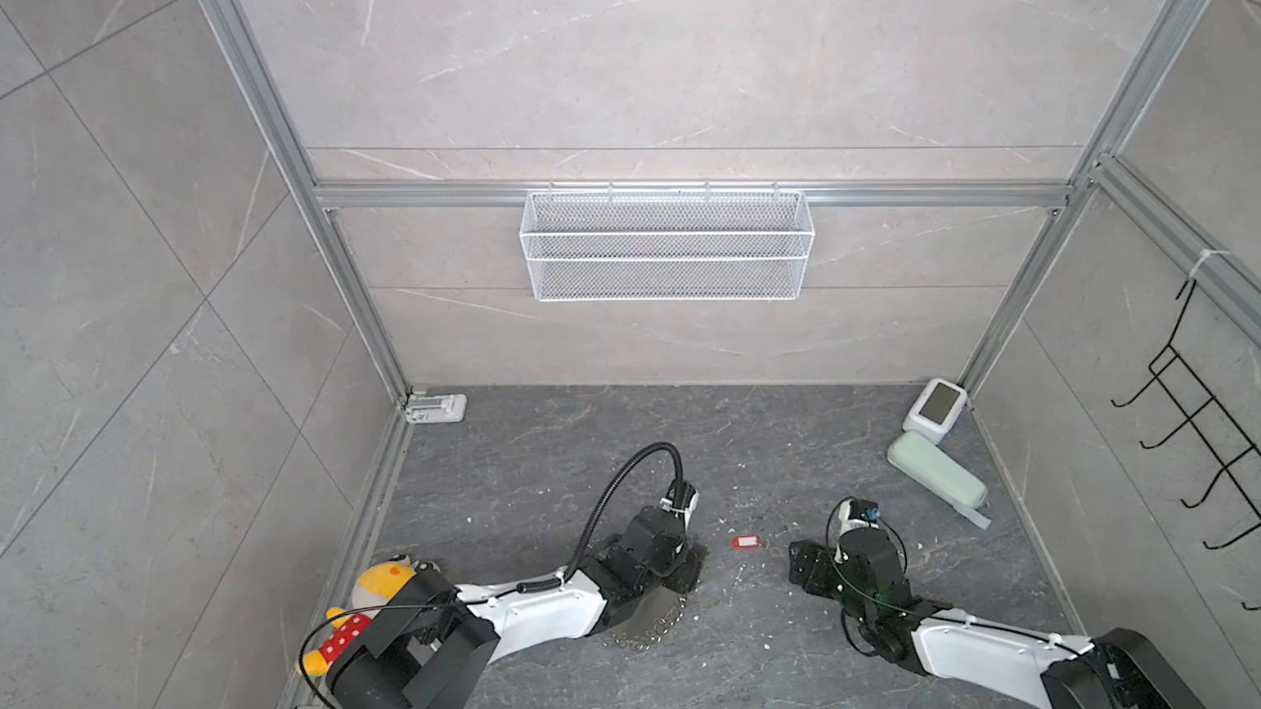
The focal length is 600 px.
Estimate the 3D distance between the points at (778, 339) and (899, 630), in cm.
67.1
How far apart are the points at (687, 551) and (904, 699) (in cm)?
38.0
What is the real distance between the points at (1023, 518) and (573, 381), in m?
0.91
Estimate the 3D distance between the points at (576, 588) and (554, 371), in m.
0.70
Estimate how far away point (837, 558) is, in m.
0.83
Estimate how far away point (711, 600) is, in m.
0.94
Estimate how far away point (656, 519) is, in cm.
70.6
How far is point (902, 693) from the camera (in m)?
0.85
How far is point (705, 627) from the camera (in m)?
0.91
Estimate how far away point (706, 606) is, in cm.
93.1
